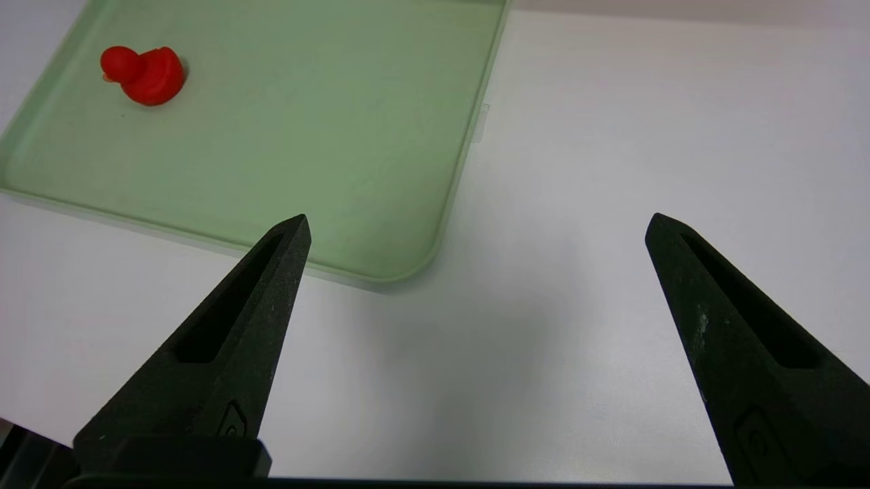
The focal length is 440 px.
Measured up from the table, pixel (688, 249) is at 15.0 centimeters.
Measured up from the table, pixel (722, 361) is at 15.8 centimeters.
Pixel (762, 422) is 16.7 centimeters above the table.
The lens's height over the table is 25.0 centimeters.
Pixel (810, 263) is 0.0 centimeters above the table.
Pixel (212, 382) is 18.6 centimeters above the table.
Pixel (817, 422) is 17.6 centimeters above the table.
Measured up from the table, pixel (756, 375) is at 16.7 centimeters.
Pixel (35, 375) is 0.0 centimeters above the table.
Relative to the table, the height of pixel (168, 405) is 19.0 centimeters.
